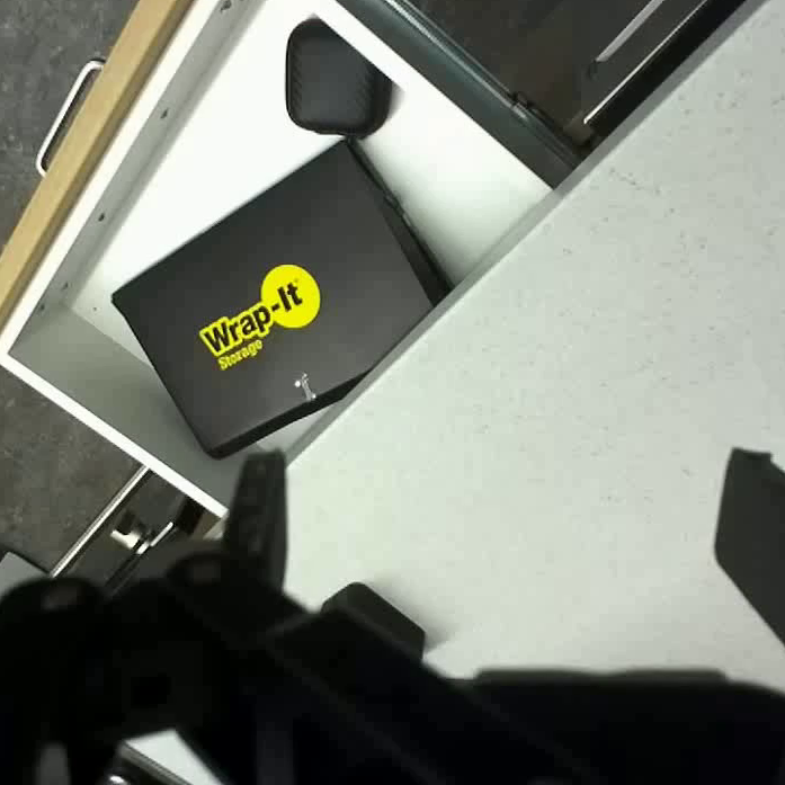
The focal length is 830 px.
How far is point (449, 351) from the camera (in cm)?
56.2
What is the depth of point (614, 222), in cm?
49.7
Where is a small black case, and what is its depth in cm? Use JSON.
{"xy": [338, 77], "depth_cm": 57.3}
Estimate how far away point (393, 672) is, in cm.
8.9
